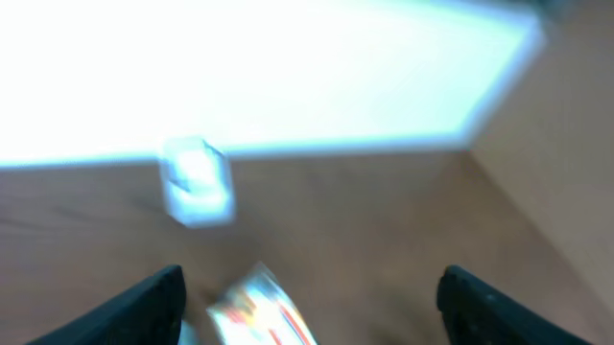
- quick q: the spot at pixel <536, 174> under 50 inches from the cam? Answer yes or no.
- Yes
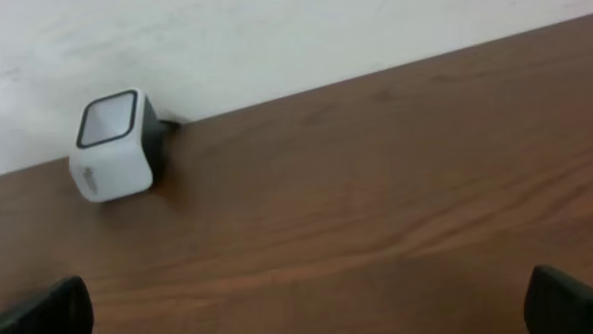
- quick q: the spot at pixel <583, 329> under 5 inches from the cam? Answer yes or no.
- Yes
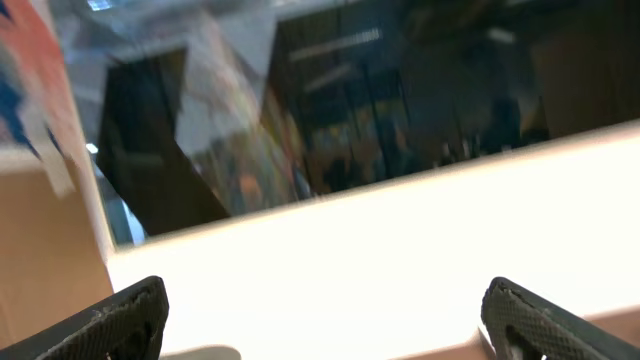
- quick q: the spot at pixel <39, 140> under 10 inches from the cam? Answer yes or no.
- No
